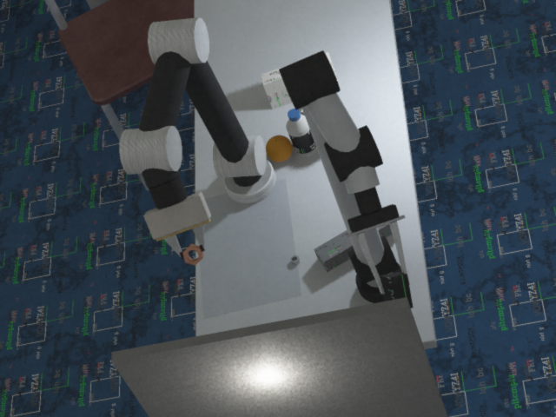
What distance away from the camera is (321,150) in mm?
2701

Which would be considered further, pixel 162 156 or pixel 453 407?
pixel 453 407

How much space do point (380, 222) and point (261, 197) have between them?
0.751m

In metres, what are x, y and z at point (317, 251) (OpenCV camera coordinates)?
(0.090, 0.098, 3.196)

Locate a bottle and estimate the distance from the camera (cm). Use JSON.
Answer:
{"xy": [300, 134], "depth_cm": 336.3}

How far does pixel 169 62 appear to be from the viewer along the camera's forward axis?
294.0cm

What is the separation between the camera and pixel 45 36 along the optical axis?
5.289m

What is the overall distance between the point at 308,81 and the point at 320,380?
580mm

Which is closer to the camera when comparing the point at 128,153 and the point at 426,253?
the point at 128,153

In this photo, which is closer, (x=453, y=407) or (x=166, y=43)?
(x=166, y=43)

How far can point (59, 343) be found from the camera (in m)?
4.374

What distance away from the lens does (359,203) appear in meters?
2.661

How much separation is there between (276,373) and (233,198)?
0.825 metres

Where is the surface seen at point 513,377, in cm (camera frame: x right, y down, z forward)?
(65.4, 46.8, 388.2)

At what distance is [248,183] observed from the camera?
3.367 meters

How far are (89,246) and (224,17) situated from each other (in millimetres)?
1109

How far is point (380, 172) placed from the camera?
3.340 m

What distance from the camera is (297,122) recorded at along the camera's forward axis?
335.1 cm
